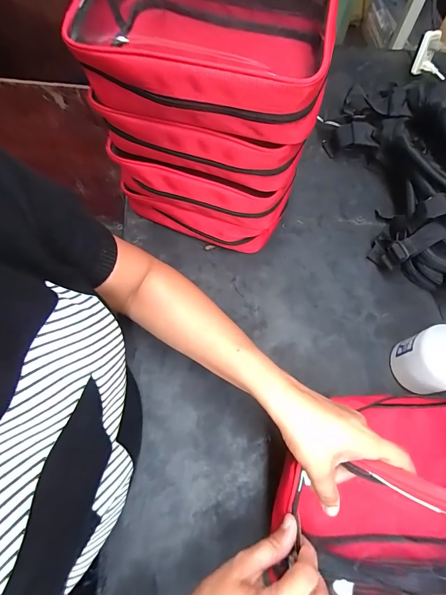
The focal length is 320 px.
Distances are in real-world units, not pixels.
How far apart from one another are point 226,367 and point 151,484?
0.197 m

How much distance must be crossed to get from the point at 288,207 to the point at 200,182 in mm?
203

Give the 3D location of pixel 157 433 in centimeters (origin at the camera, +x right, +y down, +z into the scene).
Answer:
(-7.8, 16.8, 42.1)

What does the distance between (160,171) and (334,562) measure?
495 millimetres

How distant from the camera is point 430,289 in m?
0.484

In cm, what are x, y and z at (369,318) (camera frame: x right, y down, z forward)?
(23.3, 3.1, 47.7)

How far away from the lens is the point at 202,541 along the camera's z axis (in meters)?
0.380

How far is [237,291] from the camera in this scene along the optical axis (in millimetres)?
493

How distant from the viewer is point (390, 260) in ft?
1.511

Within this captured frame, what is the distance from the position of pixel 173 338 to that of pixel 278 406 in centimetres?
13.0

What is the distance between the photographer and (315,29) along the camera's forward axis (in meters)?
0.345

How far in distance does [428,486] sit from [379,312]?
0.269 metres

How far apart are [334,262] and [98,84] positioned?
39.6cm

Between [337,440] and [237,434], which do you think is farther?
[237,434]

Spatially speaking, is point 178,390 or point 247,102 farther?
point 178,390

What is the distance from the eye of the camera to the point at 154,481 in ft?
1.317

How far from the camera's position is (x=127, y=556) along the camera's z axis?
0.379 m

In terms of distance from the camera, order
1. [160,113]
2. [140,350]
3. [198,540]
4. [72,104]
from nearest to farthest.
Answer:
[160,113] → [198,540] → [140,350] → [72,104]

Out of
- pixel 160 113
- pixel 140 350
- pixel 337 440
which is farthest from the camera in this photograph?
pixel 140 350

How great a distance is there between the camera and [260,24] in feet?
1.168

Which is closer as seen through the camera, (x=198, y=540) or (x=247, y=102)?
(x=247, y=102)

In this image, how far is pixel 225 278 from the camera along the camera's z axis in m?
0.502

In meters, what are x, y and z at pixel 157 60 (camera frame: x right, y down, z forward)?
(-0.055, -0.207, 0.273)
